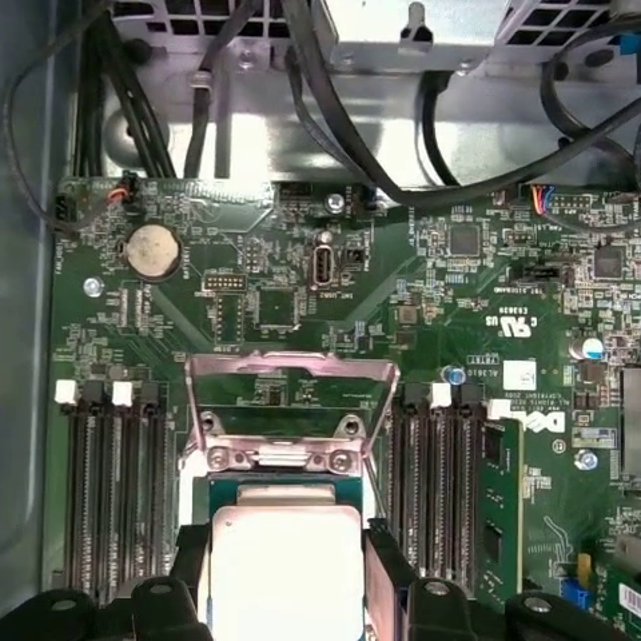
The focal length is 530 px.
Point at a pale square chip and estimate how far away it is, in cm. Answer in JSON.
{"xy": [518, 373], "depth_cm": 20.8}
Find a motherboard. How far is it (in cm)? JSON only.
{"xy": [183, 290], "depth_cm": 20.9}
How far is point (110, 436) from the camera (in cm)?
20.2
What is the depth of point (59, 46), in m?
0.192
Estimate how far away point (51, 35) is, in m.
0.199
